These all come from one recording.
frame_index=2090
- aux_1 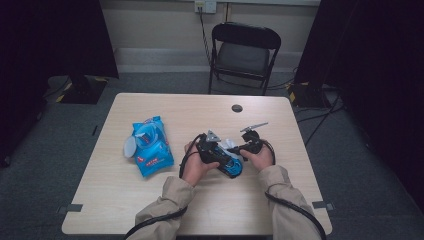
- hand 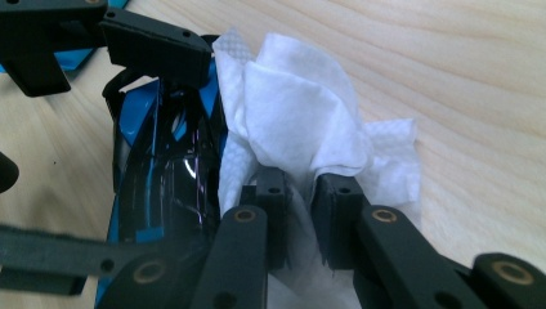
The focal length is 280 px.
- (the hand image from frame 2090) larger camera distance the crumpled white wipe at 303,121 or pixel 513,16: pixel 513,16
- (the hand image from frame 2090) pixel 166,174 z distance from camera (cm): 10.1
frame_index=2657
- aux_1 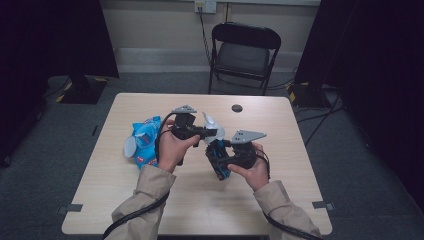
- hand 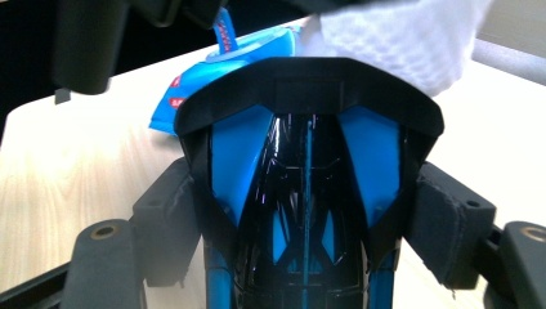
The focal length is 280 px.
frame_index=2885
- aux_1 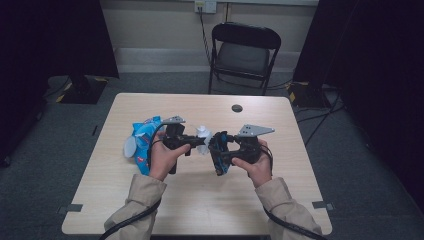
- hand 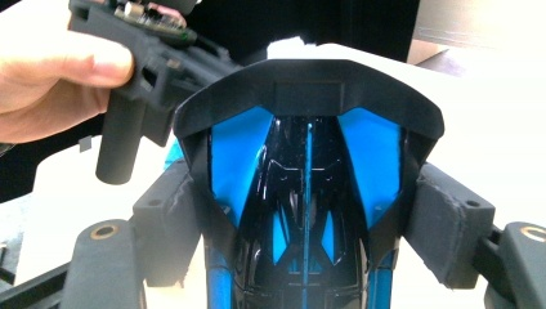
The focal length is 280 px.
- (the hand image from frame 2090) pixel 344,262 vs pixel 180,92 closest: pixel 344,262
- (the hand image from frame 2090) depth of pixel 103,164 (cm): 16.7
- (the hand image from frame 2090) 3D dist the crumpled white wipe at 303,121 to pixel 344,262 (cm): 3.5
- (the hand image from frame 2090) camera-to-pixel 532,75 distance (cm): 10.1
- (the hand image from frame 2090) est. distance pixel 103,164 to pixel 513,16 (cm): 21.5
